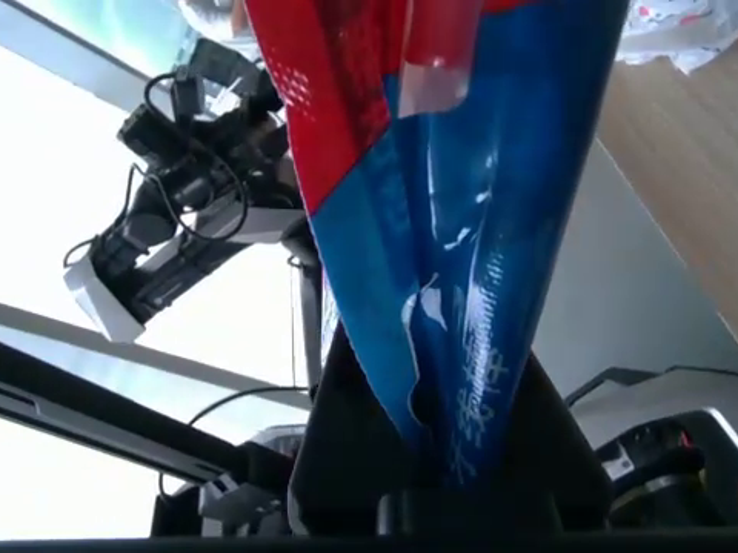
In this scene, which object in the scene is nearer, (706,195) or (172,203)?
(706,195)

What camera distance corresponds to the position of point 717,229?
1.370 ft

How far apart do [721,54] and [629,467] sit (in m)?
0.784

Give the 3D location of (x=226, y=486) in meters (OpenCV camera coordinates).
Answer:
(-0.128, 0.191, 0.457)

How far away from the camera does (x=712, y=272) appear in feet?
1.337

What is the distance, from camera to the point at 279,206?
0.678 meters

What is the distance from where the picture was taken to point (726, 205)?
419mm

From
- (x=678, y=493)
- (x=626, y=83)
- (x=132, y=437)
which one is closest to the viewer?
(x=132, y=437)

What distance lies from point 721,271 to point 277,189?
0.499m

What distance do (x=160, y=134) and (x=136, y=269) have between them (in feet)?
0.689

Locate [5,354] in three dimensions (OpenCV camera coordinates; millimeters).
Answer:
(-246, 53, 338)

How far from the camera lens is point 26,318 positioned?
1.725 meters

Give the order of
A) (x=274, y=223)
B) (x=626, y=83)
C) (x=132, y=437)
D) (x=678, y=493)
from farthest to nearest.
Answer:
(x=678, y=493) → (x=274, y=223) → (x=626, y=83) → (x=132, y=437)

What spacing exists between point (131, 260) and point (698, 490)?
39.69 inches

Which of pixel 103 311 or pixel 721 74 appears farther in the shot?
pixel 103 311

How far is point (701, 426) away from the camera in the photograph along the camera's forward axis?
0.901 metres

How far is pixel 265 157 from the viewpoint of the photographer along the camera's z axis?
64.6 cm

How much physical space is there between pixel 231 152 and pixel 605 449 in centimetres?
91.1

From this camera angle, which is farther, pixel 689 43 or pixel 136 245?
pixel 136 245

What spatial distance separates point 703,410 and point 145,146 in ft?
3.340

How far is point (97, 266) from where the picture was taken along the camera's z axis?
71.5 cm

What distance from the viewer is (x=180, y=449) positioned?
422 mm

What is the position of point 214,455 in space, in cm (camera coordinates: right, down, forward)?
(-13.6, 15.8, 44.5)
